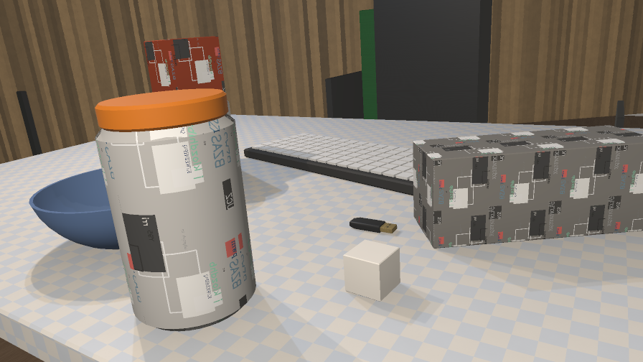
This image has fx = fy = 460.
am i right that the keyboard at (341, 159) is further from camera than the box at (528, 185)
yep
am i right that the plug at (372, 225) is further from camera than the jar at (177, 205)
yep
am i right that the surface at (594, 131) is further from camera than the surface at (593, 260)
yep
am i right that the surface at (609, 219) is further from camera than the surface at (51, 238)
nope
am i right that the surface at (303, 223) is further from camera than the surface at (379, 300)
yep
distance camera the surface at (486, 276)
34.4 cm
